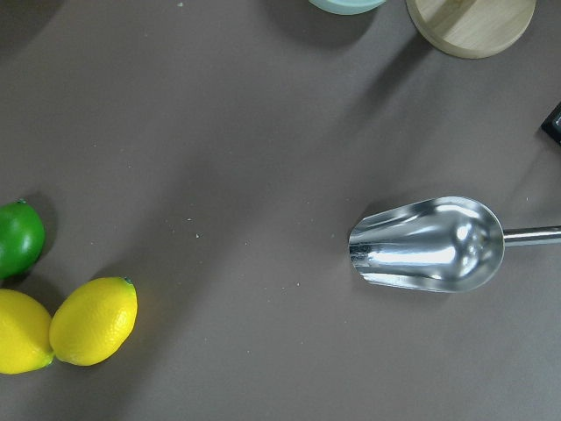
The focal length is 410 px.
Operator: Depth reading at pixel 494,160?
Robot: 45cm
Operator: Give the 3D distance separating pixel 319,180 and pixel 383,71.
Robot: 14cm
Operator: Next, the distance between pixel 117,216 and pixel 343,139.
Robot: 25cm
Operator: Report the depth value at pixel 215,397.
Robot: 42cm
Operator: How far back from the lens is pixel 319,180?
Robot: 44cm
